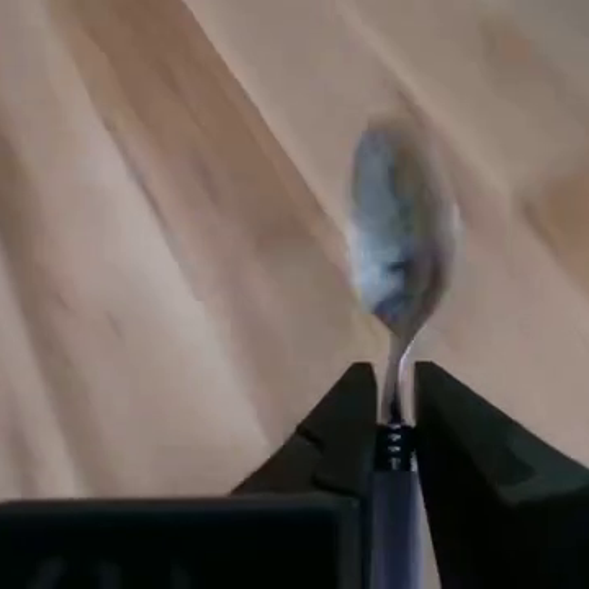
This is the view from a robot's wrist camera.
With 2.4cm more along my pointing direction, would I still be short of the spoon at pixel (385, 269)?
Yes.
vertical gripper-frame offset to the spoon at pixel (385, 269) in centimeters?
1.2cm up.
